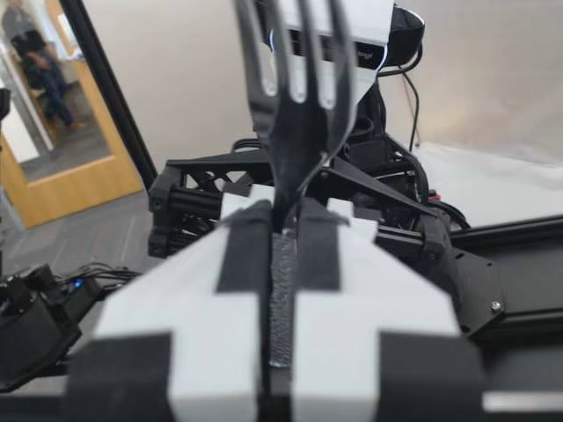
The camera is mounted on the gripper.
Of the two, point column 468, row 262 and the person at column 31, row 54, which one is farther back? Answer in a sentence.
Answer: Between point column 468, row 262 and the person at column 31, row 54, the one lying at greater depth is the person at column 31, row 54.
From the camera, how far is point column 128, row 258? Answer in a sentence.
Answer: The range from the camera to point column 128, row 258 is 271.4 cm.
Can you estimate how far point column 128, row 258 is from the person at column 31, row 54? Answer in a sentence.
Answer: From the person at column 31, row 54 to point column 128, row 258 it is 236.2 cm.
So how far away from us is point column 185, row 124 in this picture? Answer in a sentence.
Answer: The distance from the camera to point column 185, row 124 comes out to 76.3 cm.
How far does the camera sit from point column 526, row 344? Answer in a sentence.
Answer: The camera sees point column 526, row 344 at a depth of 52.3 cm.
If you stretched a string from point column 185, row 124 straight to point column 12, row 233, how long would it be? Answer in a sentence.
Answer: The straight-line distance between point column 185, row 124 and point column 12, row 233 is 338.0 cm.
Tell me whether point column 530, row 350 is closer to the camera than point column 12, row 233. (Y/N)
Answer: Y
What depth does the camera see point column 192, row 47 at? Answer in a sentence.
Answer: Point column 192, row 47 lies at roughly 72.8 cm from the camera.
